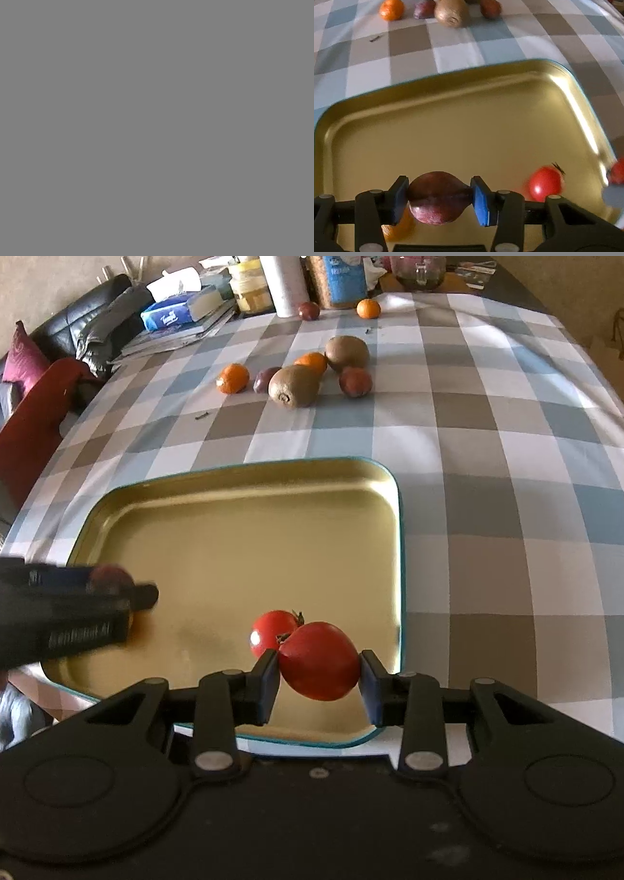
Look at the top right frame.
From where the picture was taken, the gold tray at (469, 86) is about 0.276 m away.
The range from the camera to the dark red passion fruit at (436, 201) is 0.127 m.
The distance separating the dark red passion fruit at (436, 201) and the gold tray at (469, 86) is roughly 0.175 m.
